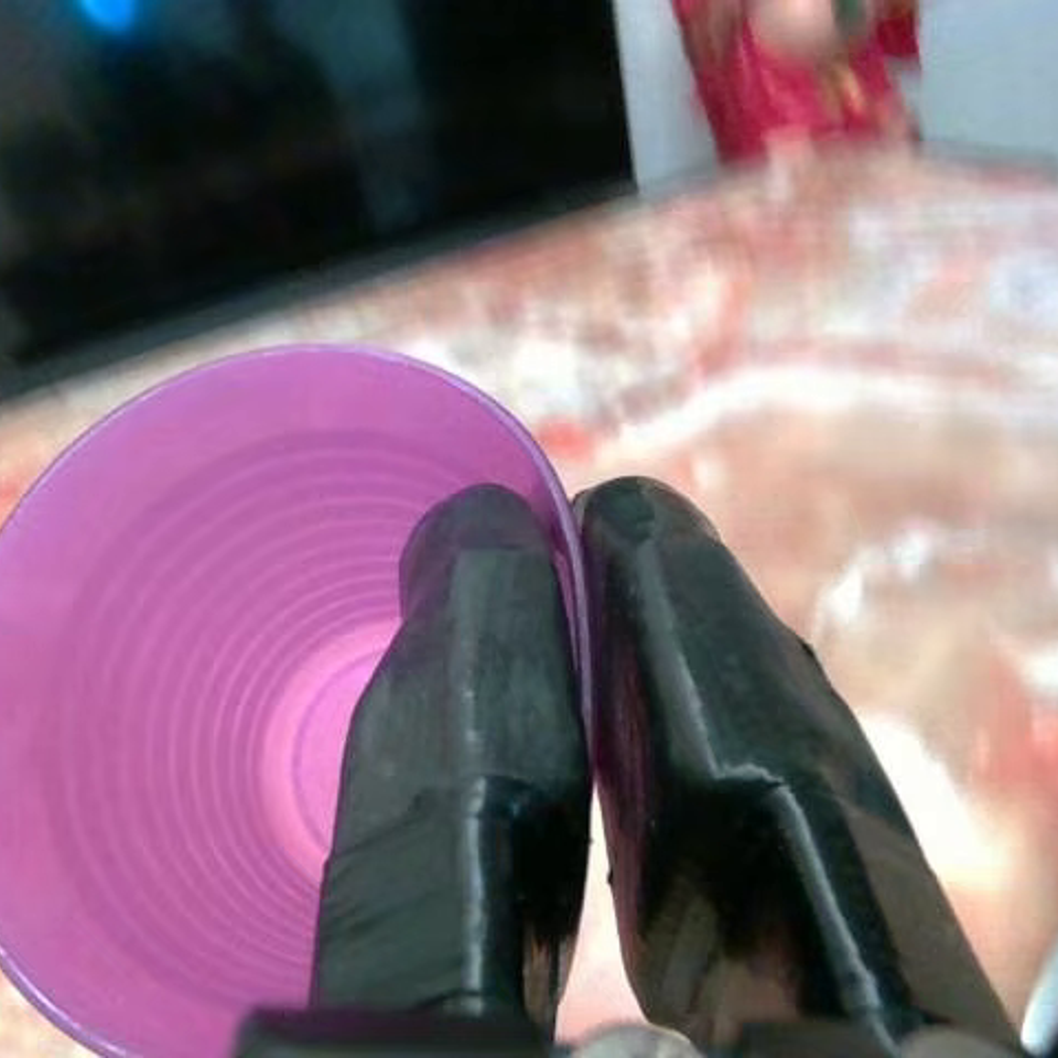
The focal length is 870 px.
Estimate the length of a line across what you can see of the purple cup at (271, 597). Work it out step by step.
Physical span ≈ 7.8 cm
Edge pixels: (5, 968), (435, 371)
Apparent span = sqrt((435 - 5)^2 + (968 - 371)^2) = 736 px
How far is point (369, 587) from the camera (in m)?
0.141
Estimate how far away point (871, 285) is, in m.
0.528
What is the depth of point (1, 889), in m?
0.093
